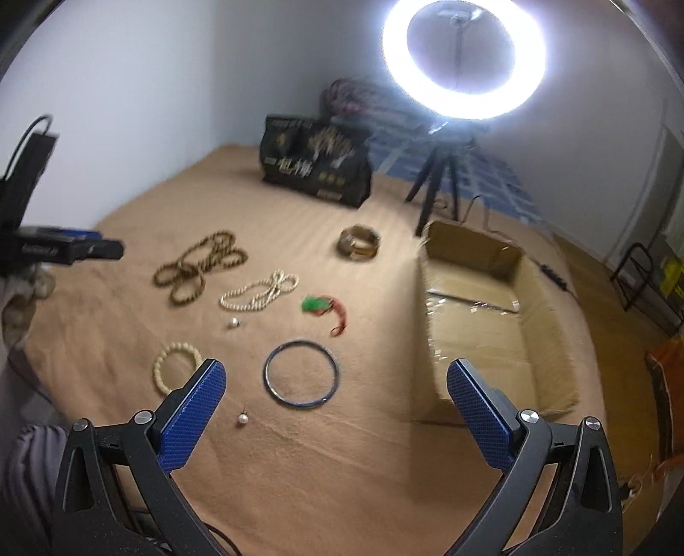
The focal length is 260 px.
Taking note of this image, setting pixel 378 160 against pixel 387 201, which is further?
pixel 378 160

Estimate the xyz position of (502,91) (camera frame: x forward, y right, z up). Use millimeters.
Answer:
(250, 245, 285)

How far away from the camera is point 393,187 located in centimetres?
55.5

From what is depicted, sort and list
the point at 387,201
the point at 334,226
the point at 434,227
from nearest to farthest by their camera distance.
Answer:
the point at 434,227 < the point at 334,226 < the point at 387,201

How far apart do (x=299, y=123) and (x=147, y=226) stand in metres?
0.337

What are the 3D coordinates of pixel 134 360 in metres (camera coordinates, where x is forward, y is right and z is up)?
(0.213, -0.219, -0.082)

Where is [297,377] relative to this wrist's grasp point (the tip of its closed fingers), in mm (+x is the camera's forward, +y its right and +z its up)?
(101, -37, -49)

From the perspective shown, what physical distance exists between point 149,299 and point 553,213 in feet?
6.623

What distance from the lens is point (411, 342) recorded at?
268 millimetres

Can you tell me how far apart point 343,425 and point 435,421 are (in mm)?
79

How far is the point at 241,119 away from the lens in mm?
674

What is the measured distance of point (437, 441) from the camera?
192 millimetres

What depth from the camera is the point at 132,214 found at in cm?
40.1

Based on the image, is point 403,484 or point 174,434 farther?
point 403,484

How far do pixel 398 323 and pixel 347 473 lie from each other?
16.8 centimetres

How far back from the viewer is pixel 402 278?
33.9 cm

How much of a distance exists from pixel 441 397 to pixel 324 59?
131.5cm

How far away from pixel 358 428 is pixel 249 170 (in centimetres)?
57.6

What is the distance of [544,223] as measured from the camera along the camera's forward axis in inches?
23.82

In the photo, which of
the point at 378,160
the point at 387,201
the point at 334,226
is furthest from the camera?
the point at 378,160

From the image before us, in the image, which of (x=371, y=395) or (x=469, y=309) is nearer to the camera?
(x=371, y=395)

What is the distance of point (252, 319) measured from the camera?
0.888ft

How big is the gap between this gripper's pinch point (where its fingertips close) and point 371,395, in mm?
118

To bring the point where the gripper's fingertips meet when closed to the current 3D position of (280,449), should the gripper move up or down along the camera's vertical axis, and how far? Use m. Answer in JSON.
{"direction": "down", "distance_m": 0.098}

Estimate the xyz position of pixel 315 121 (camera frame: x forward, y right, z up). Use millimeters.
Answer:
(406, -38, 291)

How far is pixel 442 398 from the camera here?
159 millimetres

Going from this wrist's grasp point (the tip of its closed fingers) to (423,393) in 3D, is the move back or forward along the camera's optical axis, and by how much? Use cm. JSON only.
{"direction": "forward", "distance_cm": 6.1}
